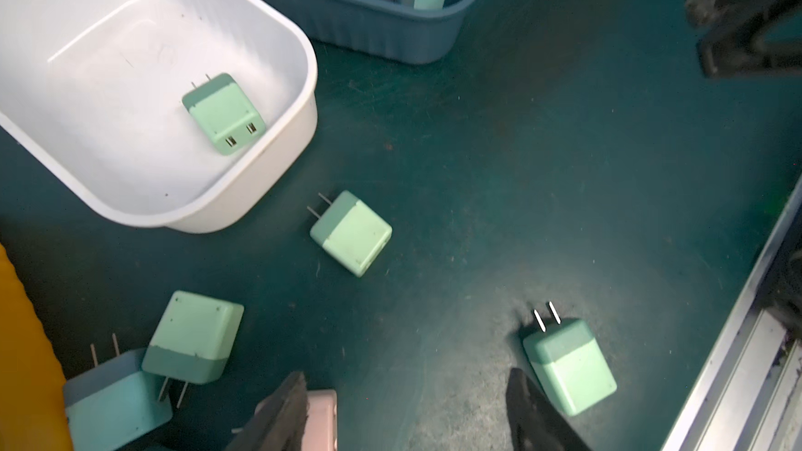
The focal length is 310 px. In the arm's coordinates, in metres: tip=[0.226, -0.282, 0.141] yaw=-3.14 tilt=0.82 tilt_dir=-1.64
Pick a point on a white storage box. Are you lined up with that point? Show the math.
White storage box: at (108, 19)
Where the gripper would land if lowered straight down: (394, 338)
Error right in the picture ≈ -0.255 m
Error up in the picture ≈ 0.245 m
Picture right, in the arm's axes = (cos(yaw), sin(yaw)) = (cos(-3.14), sin(-3.14)) = (-1.000, -0.002)
Picture up, in the arm's axes = (-sin(yaw), cos(yaw)) = (0.002, -1.000)
Move = error right × picture right + error up × picture up = -0.255 × (-1.000, -0.002) + 0.245 × (0.002, -1.000) = (0.255, -0.244) m
Target = tip + move = (0.226, -0.282) + (0.255, -0.244) = (0.481, -0.526) m
Distance to move = √(0.255² + (-0.244)²) = 0.353 m
Lined up (within 0.02 m)? 0.353 ≥ 0.02, so no
